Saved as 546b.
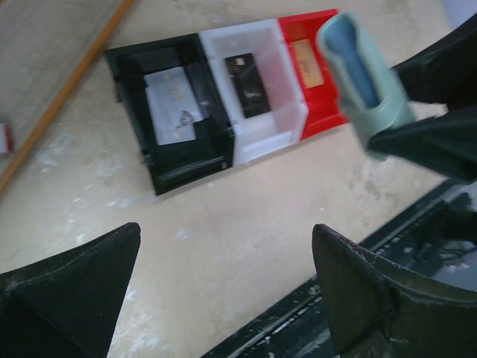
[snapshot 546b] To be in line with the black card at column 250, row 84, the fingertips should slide 1 inch to the right.
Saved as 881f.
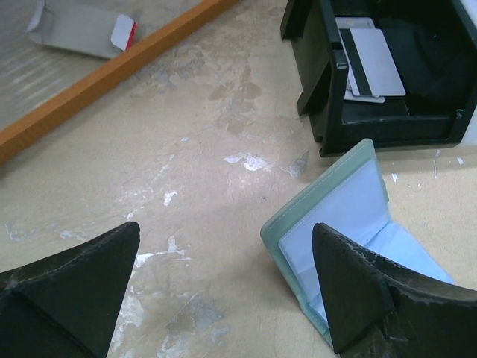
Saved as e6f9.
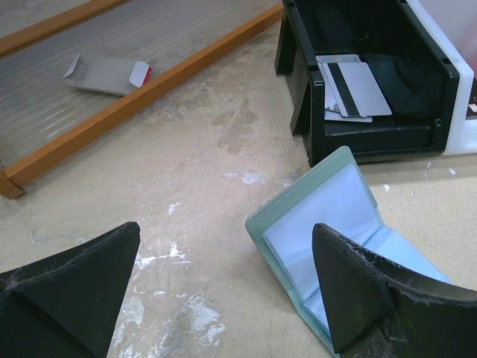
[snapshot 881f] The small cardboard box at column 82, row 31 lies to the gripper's left.
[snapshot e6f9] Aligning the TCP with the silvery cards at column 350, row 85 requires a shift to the right.
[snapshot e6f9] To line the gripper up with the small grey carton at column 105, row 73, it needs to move 5 inches to the left.
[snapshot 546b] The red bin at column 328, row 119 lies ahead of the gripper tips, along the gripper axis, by 13 inches.
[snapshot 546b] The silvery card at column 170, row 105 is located 13 inches from the end effector's fingertips.
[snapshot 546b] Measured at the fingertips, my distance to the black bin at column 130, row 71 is 13 inches.
